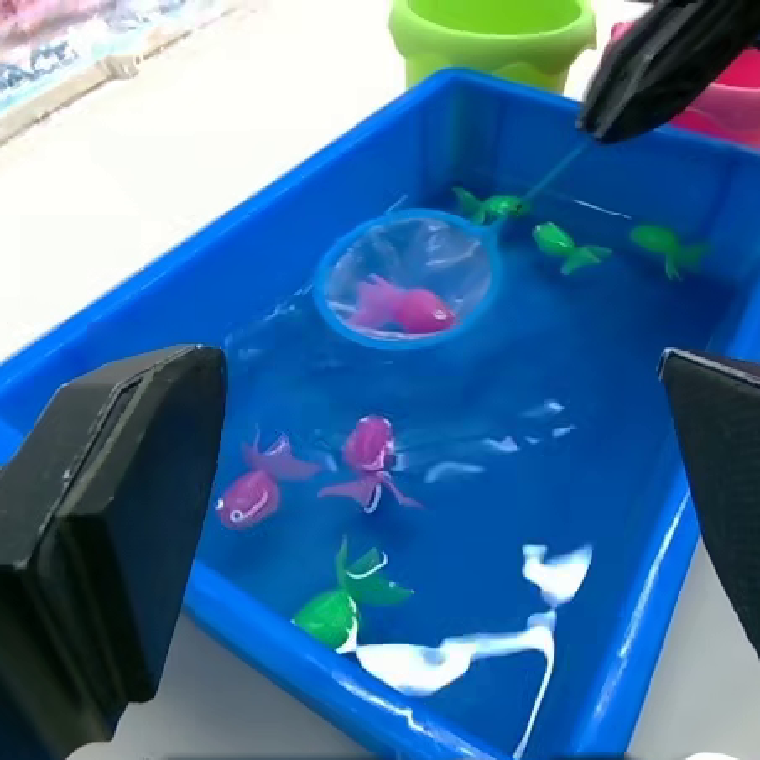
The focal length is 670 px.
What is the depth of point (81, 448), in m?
0.063
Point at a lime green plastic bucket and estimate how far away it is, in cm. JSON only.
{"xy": [519, 41], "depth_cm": 33.3}
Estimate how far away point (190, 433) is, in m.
0.078
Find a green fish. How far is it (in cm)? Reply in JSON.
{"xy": [653, 239], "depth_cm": 31.0}
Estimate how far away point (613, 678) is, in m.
0.138
